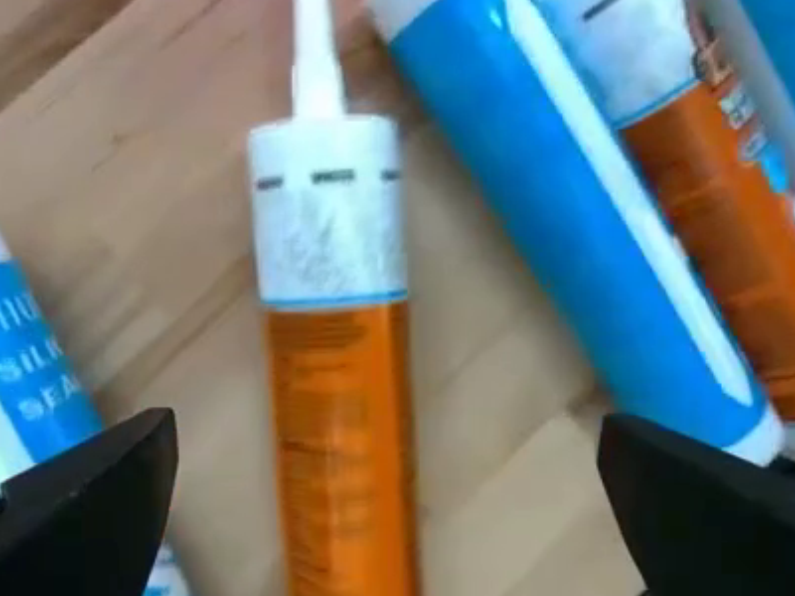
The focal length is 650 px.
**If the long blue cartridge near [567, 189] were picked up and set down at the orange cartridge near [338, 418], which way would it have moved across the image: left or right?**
left

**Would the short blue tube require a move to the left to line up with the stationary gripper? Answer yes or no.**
No

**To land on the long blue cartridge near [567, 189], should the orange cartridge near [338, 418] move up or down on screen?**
up

